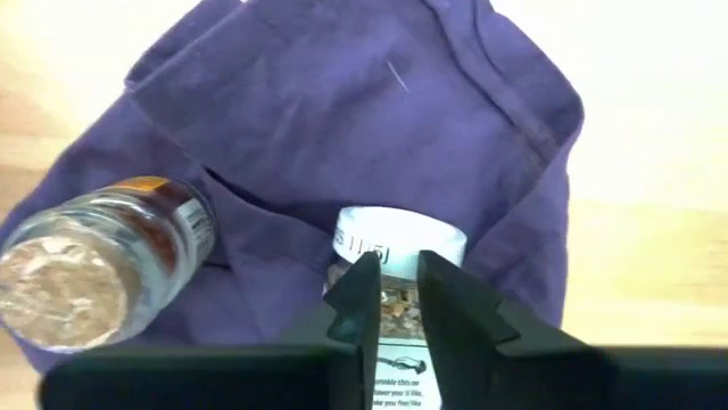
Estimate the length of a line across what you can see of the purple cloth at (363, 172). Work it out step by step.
Actual size ≈ 18.0 cm
Endpoints: (49, 172), (564, 172)
Size in pixels = 564 - 49 = 515 px
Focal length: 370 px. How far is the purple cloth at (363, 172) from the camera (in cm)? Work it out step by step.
Distance from the camera = focal length * actual size / size in pixels = 370 * 18.0 / 515 = 12.9 cm
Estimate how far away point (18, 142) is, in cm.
13.4
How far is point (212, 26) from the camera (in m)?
0.109
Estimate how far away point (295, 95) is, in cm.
11.9
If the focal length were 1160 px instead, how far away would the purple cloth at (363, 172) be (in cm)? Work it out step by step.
Distance from the camera = focal length * actual size / size in pixels = 1160 * 18.0 / 515 = 40.5 cm
